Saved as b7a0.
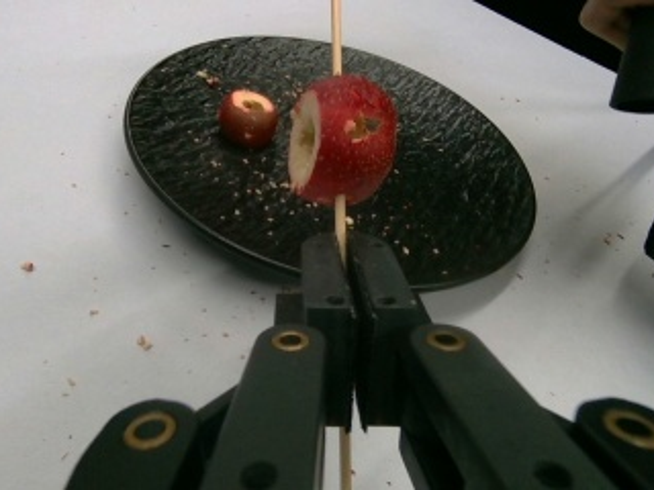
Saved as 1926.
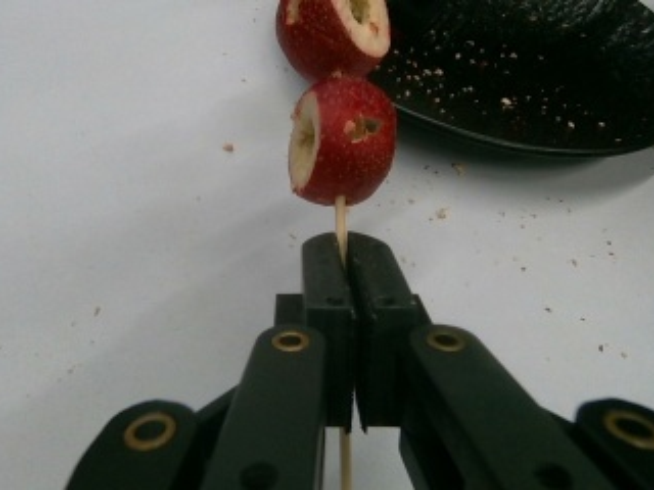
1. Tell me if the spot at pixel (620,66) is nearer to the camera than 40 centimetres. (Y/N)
Y.
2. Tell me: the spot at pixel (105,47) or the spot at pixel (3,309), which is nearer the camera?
spot at pixel (3,309)
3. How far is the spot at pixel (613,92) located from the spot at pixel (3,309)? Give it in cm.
27.2
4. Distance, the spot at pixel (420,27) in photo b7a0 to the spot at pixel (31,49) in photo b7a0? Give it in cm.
33.9
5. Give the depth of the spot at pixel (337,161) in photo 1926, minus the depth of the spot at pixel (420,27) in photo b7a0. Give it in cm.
-35.1
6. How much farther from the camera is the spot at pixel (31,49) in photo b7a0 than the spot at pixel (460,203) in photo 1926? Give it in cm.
7.2
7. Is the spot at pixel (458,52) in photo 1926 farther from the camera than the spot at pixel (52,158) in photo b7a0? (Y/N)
Y.
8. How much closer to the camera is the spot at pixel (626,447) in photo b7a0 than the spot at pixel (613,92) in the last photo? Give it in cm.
16.9
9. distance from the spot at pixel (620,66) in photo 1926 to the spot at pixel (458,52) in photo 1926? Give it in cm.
8.4
